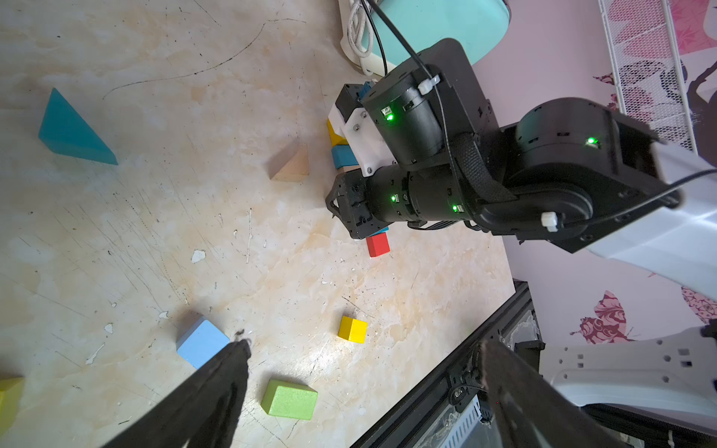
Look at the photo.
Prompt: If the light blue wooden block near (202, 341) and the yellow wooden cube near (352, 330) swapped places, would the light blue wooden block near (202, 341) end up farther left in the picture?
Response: No.

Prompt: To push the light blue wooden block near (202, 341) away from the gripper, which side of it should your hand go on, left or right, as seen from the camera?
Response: Right.

